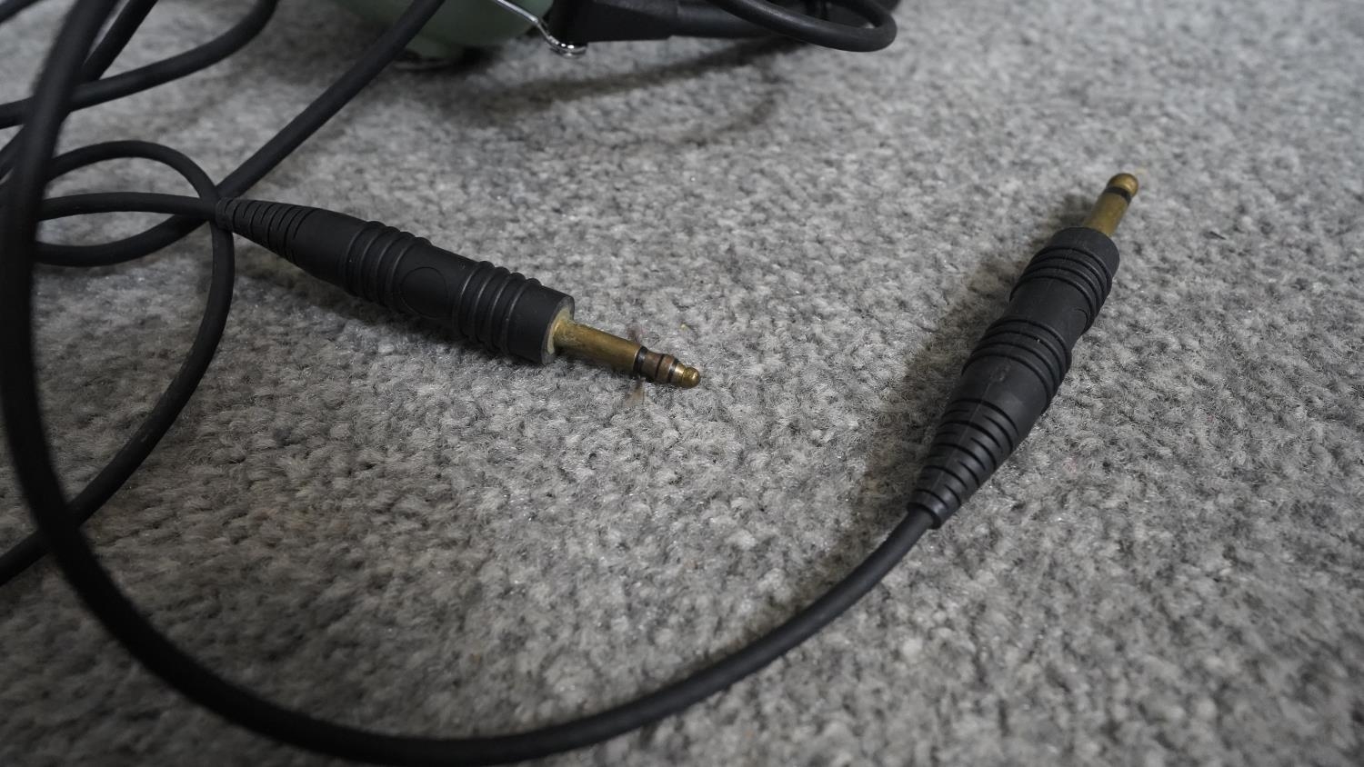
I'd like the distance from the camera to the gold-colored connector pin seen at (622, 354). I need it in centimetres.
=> 22
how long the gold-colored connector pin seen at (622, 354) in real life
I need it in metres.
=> 0.03
